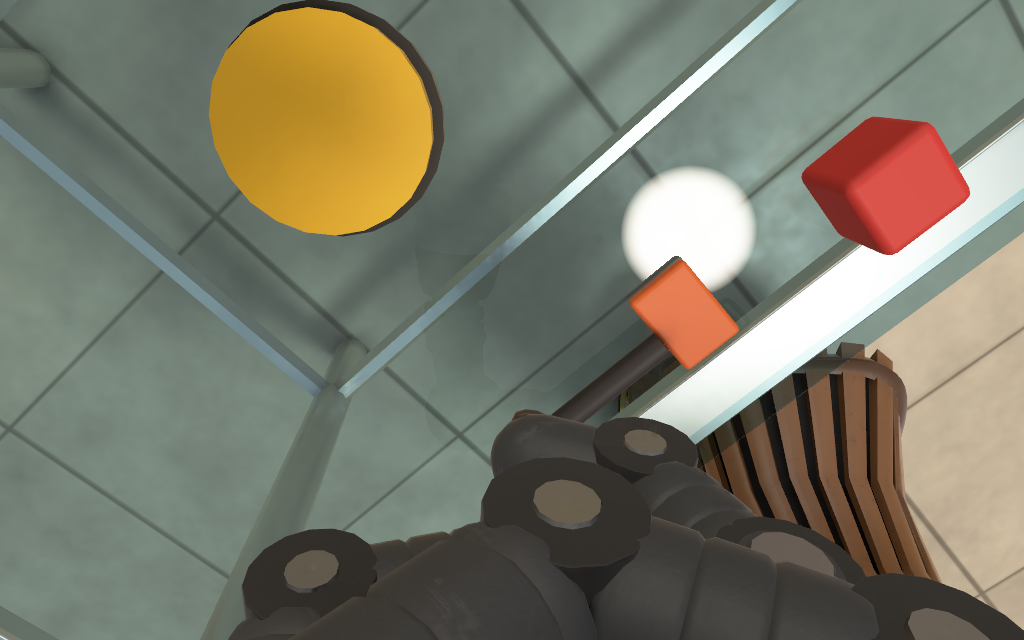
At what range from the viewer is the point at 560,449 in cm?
11.7

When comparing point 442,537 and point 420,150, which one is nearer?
point 442,537

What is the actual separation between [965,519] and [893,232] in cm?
148.0

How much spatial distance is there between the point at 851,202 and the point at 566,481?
29.8 cm

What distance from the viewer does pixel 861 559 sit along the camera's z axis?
822 millimetres

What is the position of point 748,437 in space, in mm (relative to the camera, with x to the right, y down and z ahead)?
(345, 172, 912)

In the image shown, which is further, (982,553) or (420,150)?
(982,553)

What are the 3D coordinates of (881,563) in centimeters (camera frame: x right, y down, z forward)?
(48.6, 32.0, 82.2)

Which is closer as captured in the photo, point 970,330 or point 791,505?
point 791,505

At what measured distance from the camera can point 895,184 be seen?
30.2 cm

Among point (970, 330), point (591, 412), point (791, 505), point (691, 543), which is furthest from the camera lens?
point (970, 330)

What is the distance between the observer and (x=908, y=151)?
0.296m

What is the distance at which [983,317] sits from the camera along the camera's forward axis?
1.231 meters

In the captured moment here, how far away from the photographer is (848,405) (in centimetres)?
92.8

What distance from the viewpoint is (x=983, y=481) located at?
1384 millimetres

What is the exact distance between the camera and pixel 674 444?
11.7cm

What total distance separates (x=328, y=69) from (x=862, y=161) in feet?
0.845

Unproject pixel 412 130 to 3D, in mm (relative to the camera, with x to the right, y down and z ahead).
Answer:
(-46, -88, 289)

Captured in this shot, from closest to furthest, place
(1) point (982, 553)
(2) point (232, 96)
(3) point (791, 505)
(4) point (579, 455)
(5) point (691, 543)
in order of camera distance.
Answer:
(5) point (691, 543) → (4) point (579, 455) → (2) point (232, 96) → (3) point (791, 505) → (1) point (982, 553)

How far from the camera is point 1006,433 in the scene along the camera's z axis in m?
1.340

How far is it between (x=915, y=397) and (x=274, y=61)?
1.409m

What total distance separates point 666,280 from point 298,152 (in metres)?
0.207

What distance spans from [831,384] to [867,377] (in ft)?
0.183
